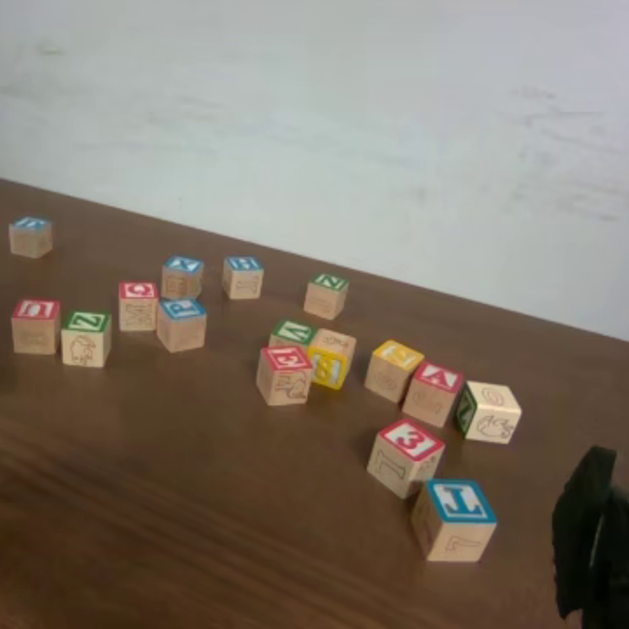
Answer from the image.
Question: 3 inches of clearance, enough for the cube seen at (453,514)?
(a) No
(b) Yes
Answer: b

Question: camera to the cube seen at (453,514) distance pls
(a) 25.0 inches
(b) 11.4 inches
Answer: b

